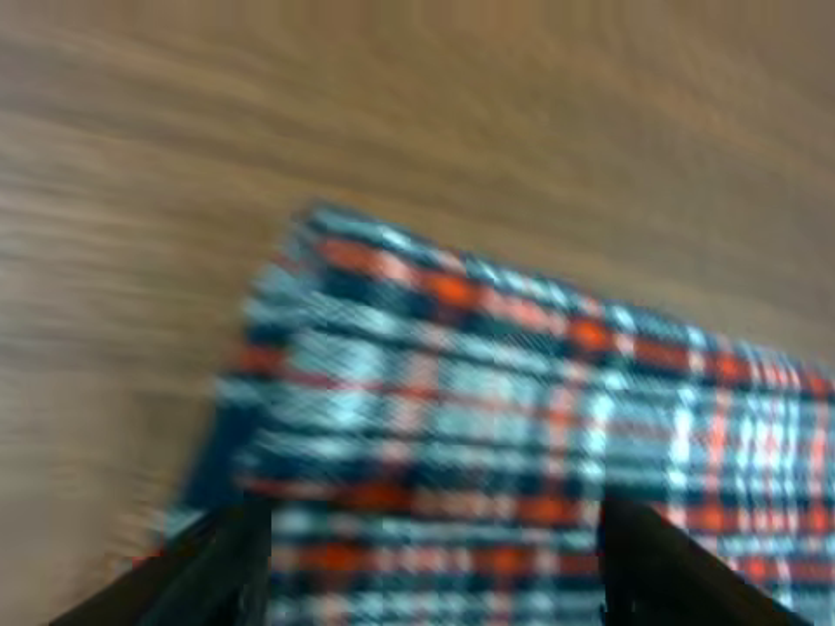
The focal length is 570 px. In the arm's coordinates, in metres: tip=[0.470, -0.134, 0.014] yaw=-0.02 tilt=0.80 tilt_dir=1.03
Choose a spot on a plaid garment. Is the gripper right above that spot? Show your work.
Plaid garment: at (451, 397)
Where the gripper would land: (381, 499)
Error right in the image ≈ 0.016 m
Error up in the image ≈ 0.022 m
Image right, in the arm's axes = (cos(yaw), sin(yaw)) = (cos(-0.02), sin(-0.02)) = (1.000, -0.020)
Image up, in the arm's axes = (-sin(yaw), cos(yaw)) = (0.020, 1.000)
Move = error right × image right + error up × image up = 0.016 × (1.000, -0.020) + 0.022 × (0.020, 1.000) = (0.016, 0.022) m
Goal = tip + move = (0.470, -0.134) + (0.016, 0.022) = (0.486, -0.112) m
Distance to move = √(0.016² + 0.022²) = 0.027 m
Lined up (within 0.02 m)? 0.027 ≥ 0.02, so no
